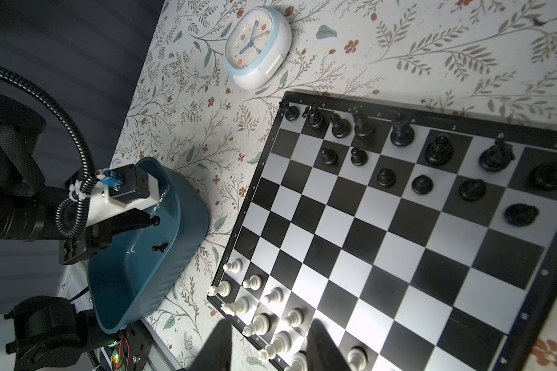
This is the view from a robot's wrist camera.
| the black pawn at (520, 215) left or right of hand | Right |
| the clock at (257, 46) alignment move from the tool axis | Left: 14 millimetres and up: 122 millimetres |
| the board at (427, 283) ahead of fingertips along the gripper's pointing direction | 80 millimetres |
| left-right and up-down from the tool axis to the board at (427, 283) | Right: 133 millimetres and down: 58 millimetres |
